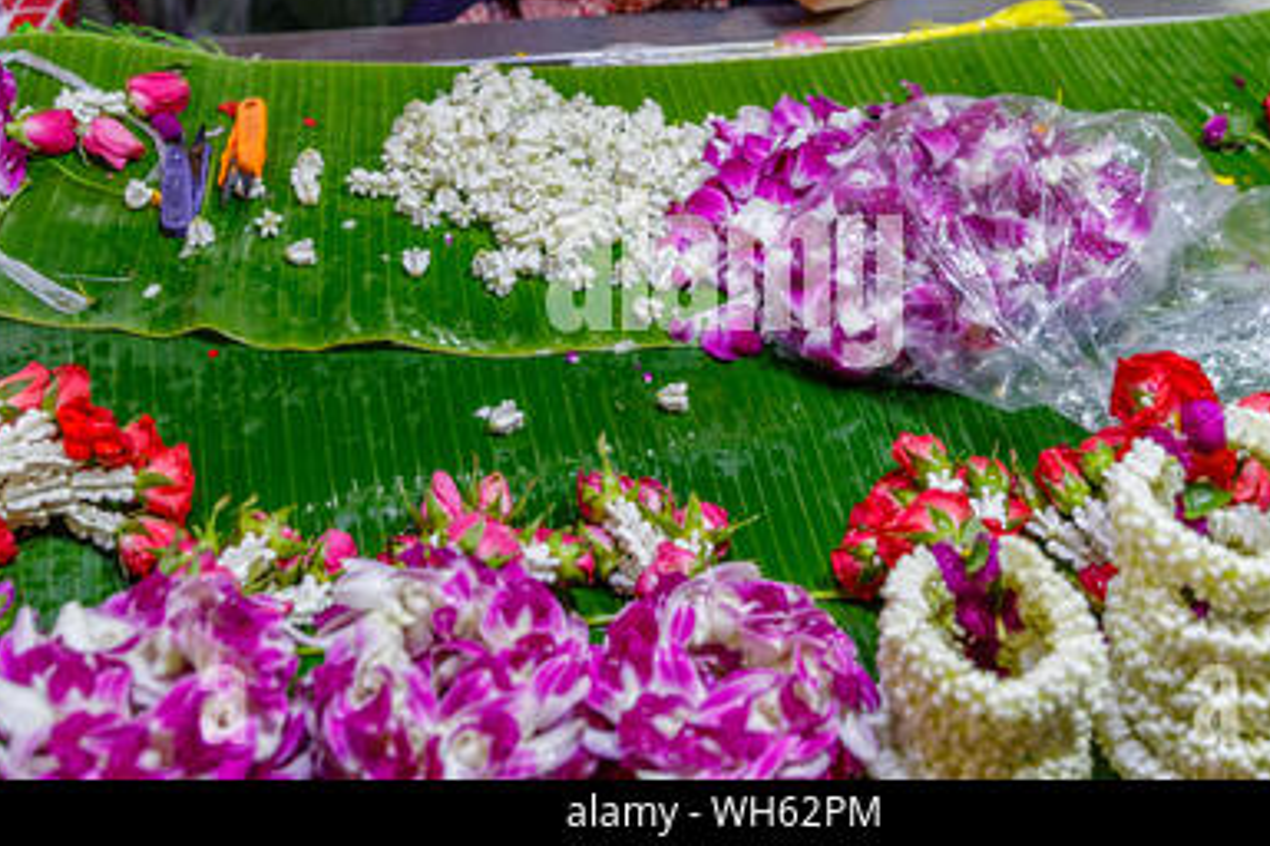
Q: Quick one: is the strand of jasmine buds seen at (987,702) under 30 centimetres wide?
A. Yes
B. No
A: A
Q: narrower than 5 centimetres, the orange plastic clip seen at (246,150)?
A. No
B. Yes
A: B
Q: Give me the range from the camera to the orange plastic clip seen at (246,150).
A. 140.0 centimetres
B. 75.1 centimetres
C. 261.2 centimetres
D. 40.3 centimetres
A: A
